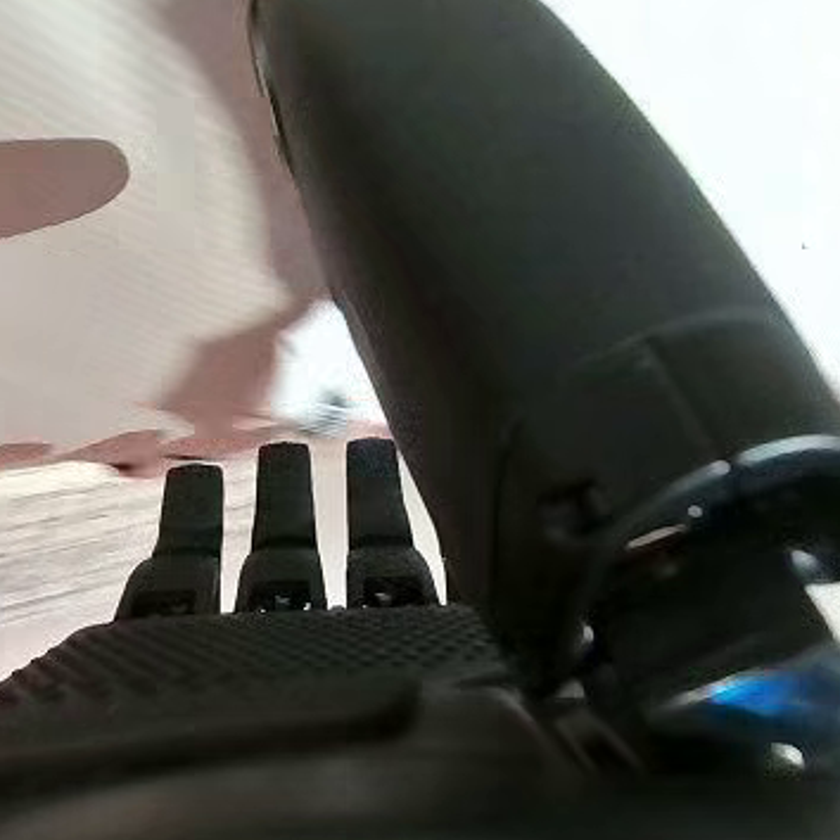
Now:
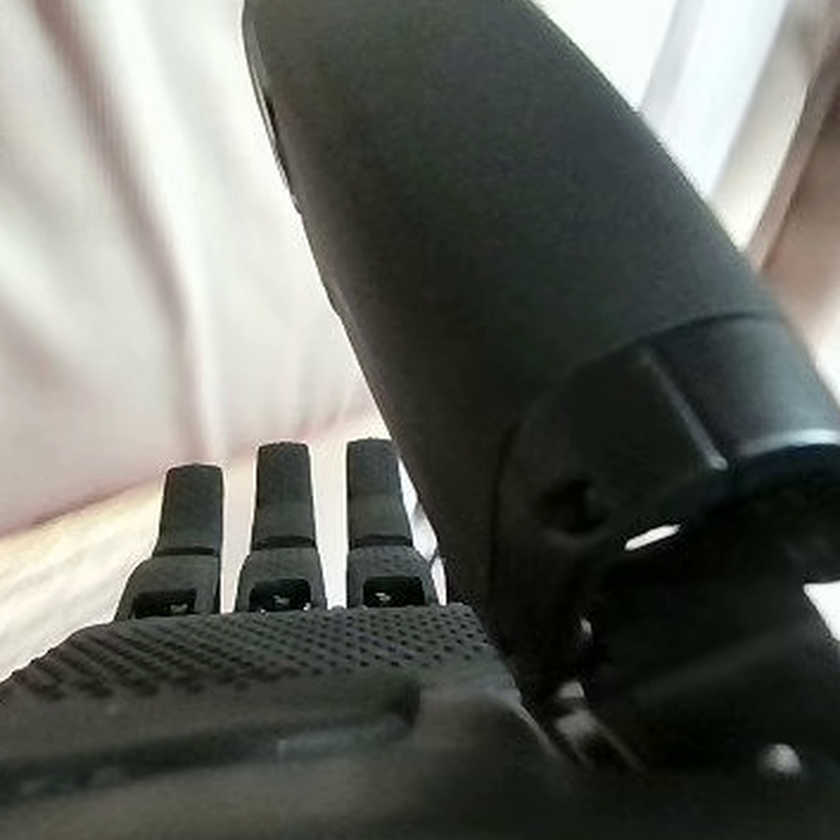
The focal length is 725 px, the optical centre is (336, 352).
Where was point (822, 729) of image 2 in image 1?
on the gripper
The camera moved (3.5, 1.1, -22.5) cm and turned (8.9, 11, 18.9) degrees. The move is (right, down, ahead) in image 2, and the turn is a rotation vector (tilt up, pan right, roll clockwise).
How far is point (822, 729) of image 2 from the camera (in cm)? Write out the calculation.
Same point in image 1: it moves with the camera, so can't triangulate
Depth ≈ 5.0 cm
